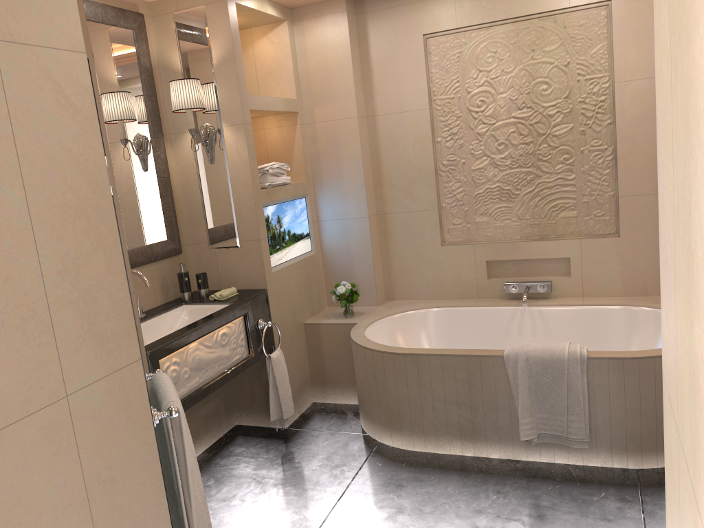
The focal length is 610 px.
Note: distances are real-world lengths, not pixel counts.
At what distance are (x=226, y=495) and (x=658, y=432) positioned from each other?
6.65 feet

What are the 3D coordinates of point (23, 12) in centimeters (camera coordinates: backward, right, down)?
(-107, -58, -44)

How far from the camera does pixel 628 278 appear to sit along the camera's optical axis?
11.8ft

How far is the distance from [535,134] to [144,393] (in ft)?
9.84

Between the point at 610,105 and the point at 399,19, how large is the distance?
4.48 feet

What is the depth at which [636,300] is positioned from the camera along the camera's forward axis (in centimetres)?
352

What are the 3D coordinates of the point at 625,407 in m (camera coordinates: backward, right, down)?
(-2.73, 1.23, 0.64)

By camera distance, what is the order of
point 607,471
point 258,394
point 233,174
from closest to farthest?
point 607,471
point 233,174
point 258,394

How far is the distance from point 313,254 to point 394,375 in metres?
1.20

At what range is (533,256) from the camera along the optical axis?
3780 millimetres

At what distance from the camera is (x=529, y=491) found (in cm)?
270

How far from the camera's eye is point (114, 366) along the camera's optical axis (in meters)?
1.24

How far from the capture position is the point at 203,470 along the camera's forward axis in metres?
3.22

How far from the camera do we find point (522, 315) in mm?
3707

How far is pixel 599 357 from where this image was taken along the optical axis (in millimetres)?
2730

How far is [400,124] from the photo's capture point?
3918mm

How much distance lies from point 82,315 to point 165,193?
232cm

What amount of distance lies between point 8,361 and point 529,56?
131 inches

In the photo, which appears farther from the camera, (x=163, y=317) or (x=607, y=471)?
(x=163, y=317)

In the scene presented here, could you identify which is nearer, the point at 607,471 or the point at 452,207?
the point at 607,471

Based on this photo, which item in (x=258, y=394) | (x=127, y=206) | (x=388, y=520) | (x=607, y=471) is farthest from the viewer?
(x=258, y=394)

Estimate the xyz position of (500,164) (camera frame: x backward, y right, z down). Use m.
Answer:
(-3.77, 0.92, -0.61)

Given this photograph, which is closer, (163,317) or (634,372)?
(634,372)
